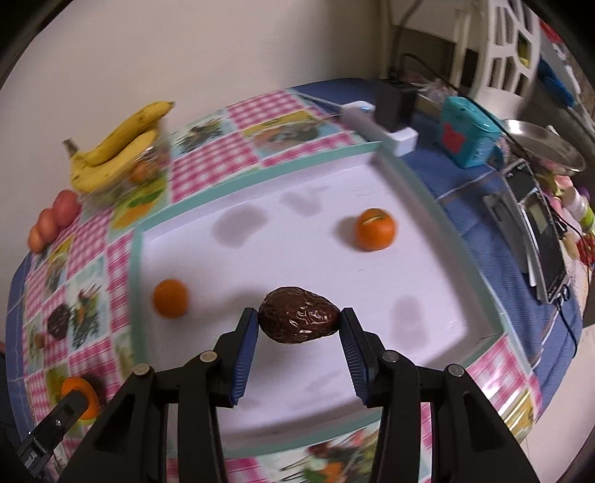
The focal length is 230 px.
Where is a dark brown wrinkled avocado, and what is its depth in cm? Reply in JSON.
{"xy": [292, 314], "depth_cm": 11.2}
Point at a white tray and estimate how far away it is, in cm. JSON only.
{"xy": [283, 230], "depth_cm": 21.1}
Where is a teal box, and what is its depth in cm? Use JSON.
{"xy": [468, 135], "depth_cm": 20.0}
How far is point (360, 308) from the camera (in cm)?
17.1
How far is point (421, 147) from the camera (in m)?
0.260
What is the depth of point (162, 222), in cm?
21.6
